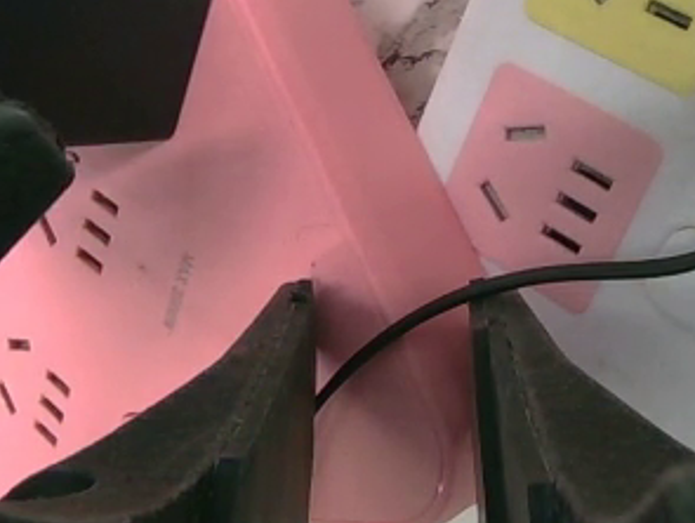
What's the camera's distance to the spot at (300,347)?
4.8 in.
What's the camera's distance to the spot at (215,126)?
6.2 in.
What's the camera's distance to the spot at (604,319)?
6.3 in.
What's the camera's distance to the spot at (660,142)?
5.6 in.
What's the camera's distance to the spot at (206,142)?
6.3 in.
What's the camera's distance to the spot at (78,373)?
7.5 in.
